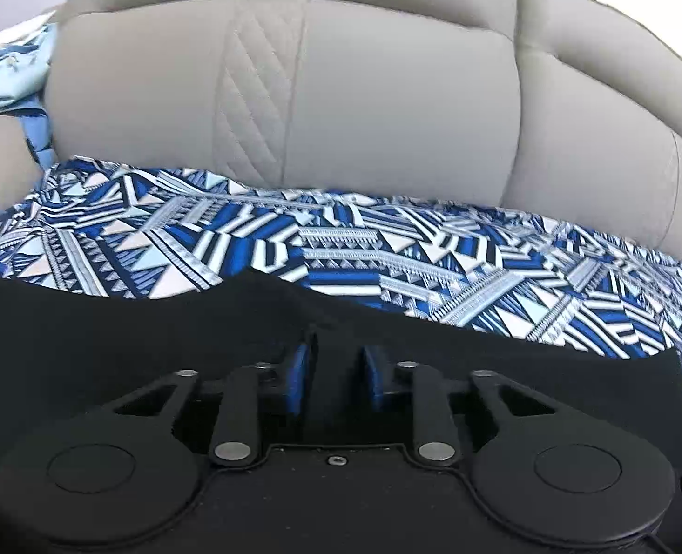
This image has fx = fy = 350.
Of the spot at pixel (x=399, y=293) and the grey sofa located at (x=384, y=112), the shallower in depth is the spot at pixel (x=399, y=293).
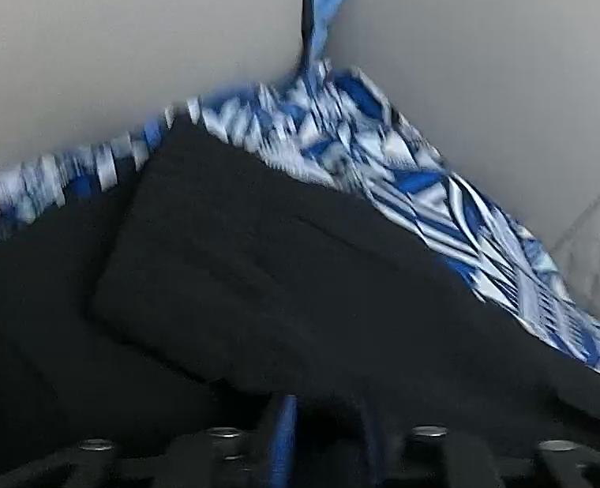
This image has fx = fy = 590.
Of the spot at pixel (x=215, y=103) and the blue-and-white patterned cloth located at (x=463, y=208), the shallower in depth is the spot at pixel (x=215, y=103).
